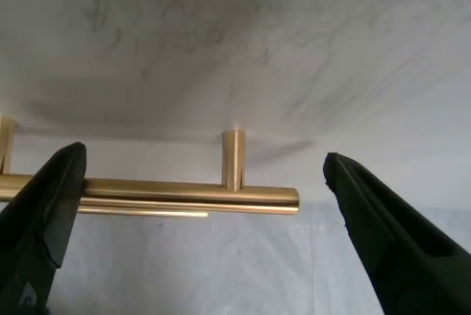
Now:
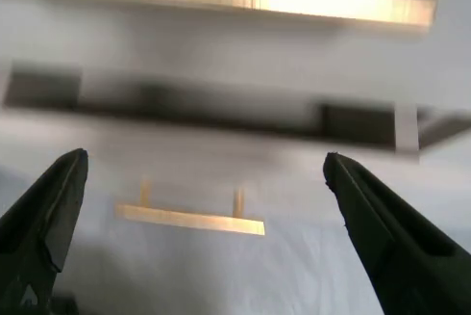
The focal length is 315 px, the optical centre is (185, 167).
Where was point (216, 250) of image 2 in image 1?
[178, 262]
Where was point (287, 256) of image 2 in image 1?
[271, 260]
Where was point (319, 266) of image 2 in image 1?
[311, 267]
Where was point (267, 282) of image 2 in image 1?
[247, 297]
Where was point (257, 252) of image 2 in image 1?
[231, 259]
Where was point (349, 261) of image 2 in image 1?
[346, 257]
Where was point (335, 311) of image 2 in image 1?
out of view
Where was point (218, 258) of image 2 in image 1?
[181, 272]
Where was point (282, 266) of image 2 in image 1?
[264, 273]
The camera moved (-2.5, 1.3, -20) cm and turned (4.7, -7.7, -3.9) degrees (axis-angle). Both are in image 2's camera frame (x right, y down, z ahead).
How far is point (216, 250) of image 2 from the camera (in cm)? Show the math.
Same point in image 1: (178, 262)
Lens distortion: small
Without the rotation = (178, 262) rotated by (-4.7, 7.7, 3.9) degrees = (213, 292)
Parallax in y = 292 - 250 = 42 px
Pixels from centre = 292 - 167 = 125 px
Depth = (focal length * move down - pixels from centre * move ahead) / parallax = (315 * 1.3 - 125 * (-20)) / 42 = (409.5 - (-2500)) / 42 = 2909.5 / 42 = 69.3 cm
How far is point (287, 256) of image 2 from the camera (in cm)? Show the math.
Same point in image 1: (271, 260)
Lens distortion: small
Without the rotation = (271, 260) rotated by (-4.7, 7.7, 3.9) degrees = (314, 302)
Parallax in y = 302 - 256 = 46 px
Pixels from centre = 302 - 167 = 135 px
Depth = (focal length * move down - pixels from centre * move ahead) / parallax = (315 * 1.3 - 135 * (-20)) / 46 = (409.5 - (-2700)) / 46 = 3109.5 / 46 = 67.6 cm
